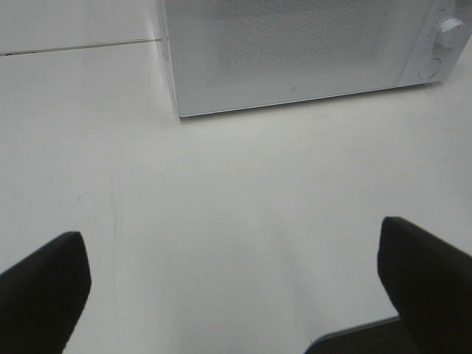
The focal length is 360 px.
With the gripper as reference, the microwave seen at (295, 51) sits to the right.
Along the gripper's pointing direction, the microwave lies ahead of the fingertips by 41.2cm.
